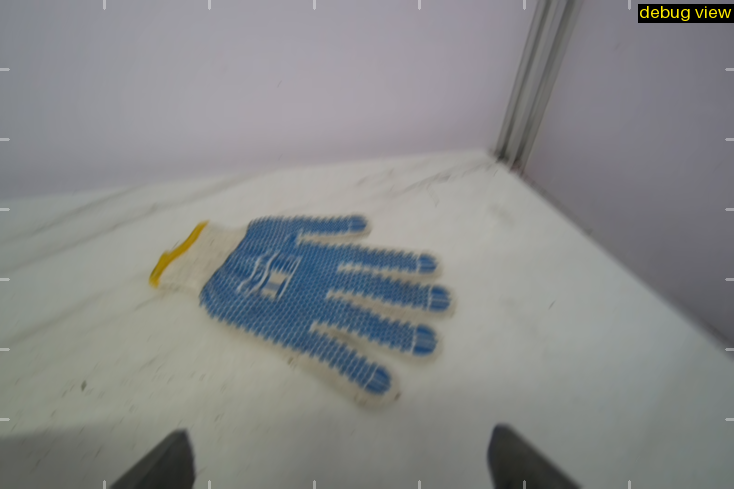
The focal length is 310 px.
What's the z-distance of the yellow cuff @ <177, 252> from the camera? Roughly 25.3 cm.
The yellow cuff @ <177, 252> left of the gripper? Yes.
